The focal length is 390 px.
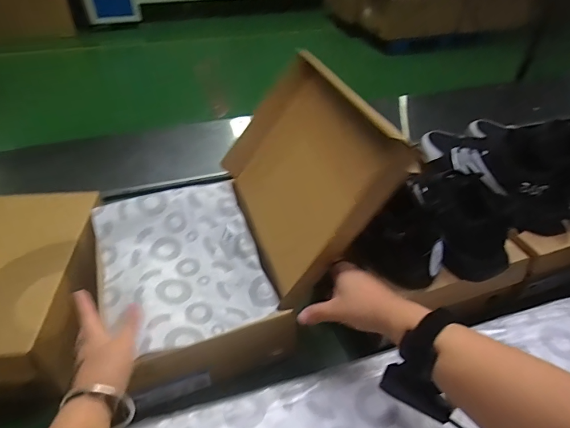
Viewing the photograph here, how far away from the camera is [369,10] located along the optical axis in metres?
2.516

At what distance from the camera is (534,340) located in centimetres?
49.4

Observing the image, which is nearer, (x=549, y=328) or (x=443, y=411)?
(x=443, y=411)

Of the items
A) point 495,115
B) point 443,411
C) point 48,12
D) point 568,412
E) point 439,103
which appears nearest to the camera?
point 568,412

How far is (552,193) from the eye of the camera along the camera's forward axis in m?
0.554

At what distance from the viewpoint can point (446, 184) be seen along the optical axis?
20.02 inches

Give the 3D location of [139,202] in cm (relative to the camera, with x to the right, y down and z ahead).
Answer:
(-22.9, -1.7, 61.1)

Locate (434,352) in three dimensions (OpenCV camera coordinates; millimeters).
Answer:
(133, 124, 347)

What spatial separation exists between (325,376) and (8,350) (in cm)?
36.1

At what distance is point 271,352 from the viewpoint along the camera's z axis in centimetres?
52.8

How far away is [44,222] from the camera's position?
1.906 feet

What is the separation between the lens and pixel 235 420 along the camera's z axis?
16.66 inches

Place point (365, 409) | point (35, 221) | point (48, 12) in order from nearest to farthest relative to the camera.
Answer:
point (365, 409) < point (35, 221) < point (48, 12)

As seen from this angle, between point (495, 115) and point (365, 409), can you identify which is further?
point (495, 115)

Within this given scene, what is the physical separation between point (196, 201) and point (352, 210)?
29.5 centimetres

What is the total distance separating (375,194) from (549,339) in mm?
307

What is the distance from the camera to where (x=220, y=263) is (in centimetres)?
57.9

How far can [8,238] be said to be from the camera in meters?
0.557

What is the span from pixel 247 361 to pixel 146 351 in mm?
137

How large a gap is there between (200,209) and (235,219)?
59 mm

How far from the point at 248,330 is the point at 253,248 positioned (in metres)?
0.125

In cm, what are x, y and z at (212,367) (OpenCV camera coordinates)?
(-9.5, 20.0, 50.6)

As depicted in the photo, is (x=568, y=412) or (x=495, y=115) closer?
(x=568, y=412)
